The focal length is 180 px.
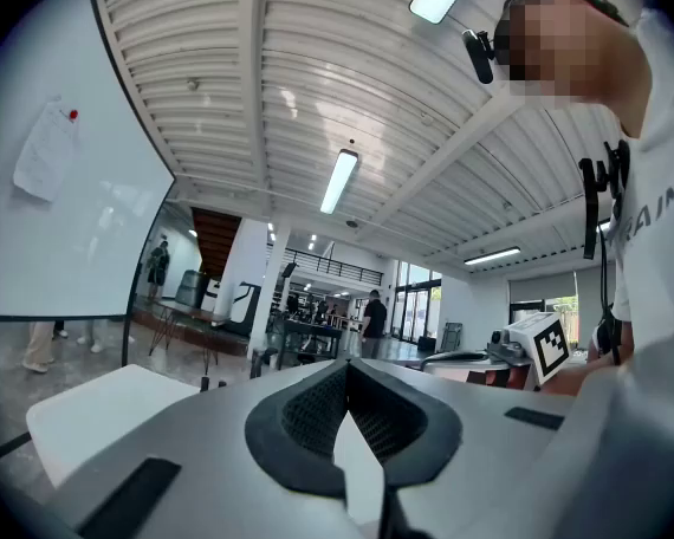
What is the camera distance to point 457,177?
5.922 feet

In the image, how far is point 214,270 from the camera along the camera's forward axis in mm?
4746

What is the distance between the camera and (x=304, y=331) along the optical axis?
115.50 inches

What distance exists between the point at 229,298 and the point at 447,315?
5968mm

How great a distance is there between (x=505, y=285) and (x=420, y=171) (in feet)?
13.767

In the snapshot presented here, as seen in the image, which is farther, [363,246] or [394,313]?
[394,313]

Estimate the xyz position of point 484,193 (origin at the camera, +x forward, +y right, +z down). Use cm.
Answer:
(185.8, 196.1, -104.3)

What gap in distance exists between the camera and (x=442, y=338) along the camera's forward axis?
4.778 meters

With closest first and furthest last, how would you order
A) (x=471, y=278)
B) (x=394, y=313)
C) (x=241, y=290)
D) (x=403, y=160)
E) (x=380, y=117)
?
(x=380, y=117) → (x=403, y=160) → (x=241, y=290) → (x=471, y=278) → (x=394, y=313)

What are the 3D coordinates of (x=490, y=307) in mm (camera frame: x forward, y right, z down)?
(3872, 4178, 1051)

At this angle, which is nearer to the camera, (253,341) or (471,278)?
(253,341)

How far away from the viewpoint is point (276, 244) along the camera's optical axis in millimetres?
3487

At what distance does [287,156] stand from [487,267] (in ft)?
17.762

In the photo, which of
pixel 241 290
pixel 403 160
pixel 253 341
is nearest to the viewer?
pixel 403 160

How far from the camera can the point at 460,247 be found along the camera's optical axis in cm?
331.0

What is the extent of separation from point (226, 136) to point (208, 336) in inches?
125.97

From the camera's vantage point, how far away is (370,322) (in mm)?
3062

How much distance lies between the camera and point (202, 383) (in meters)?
0.737

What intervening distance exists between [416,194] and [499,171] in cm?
112.8

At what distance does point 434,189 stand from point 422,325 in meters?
4.361

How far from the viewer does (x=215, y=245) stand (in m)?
4.272

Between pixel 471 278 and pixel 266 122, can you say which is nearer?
pixel 266 122

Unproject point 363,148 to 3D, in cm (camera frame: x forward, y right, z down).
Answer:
(179.7, 28.9, -138.6)
